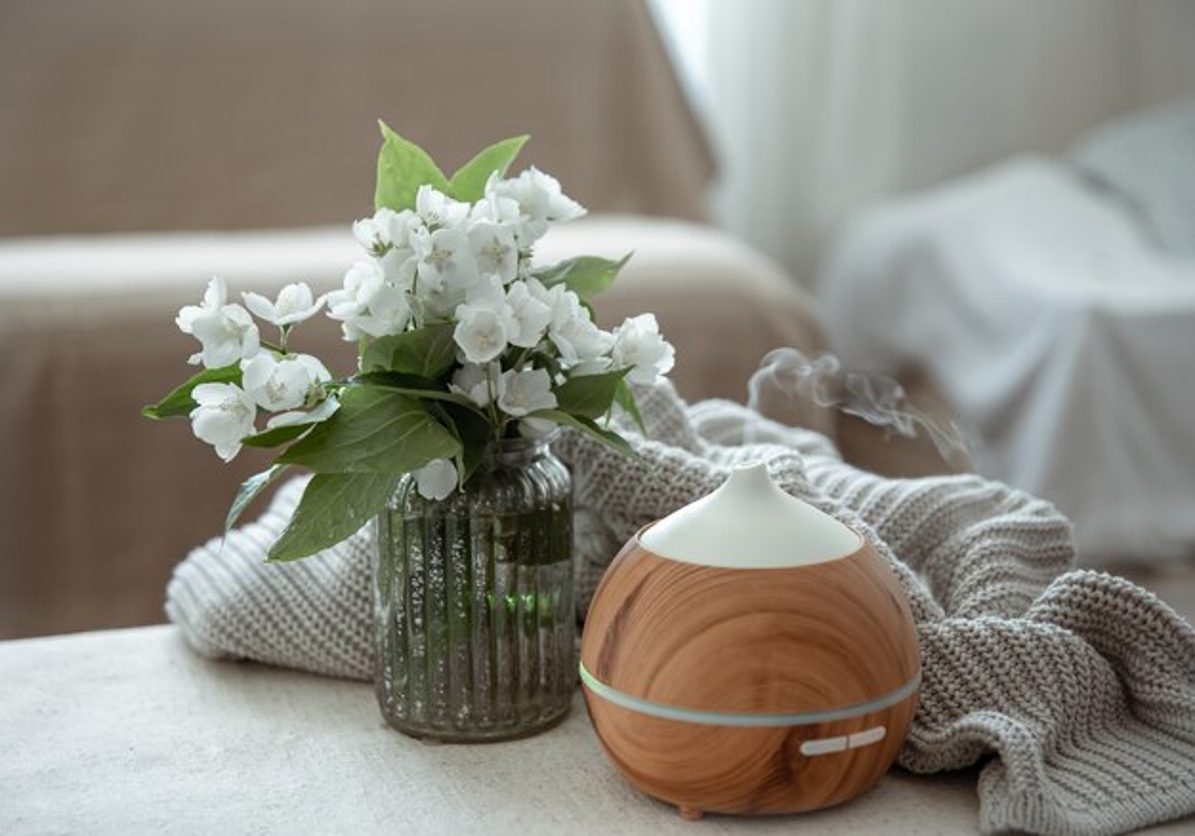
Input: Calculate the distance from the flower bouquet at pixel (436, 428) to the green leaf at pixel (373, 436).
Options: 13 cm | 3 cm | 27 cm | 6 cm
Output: 3 cm
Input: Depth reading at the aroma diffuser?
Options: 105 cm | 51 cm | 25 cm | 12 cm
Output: 105 cm
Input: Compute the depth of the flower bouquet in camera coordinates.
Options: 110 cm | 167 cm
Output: 110 cm
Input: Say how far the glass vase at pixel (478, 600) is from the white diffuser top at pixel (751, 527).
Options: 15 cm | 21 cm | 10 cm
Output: 15 cm
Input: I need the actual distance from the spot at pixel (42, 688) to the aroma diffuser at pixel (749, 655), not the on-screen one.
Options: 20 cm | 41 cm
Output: 41 cm
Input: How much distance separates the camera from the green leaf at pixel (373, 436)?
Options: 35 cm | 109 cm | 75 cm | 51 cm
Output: 109 cm
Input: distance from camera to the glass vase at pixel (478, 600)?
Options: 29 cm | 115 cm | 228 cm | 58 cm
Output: 115 cm
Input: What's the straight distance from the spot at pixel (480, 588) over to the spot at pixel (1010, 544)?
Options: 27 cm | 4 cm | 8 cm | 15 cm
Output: 27 cm
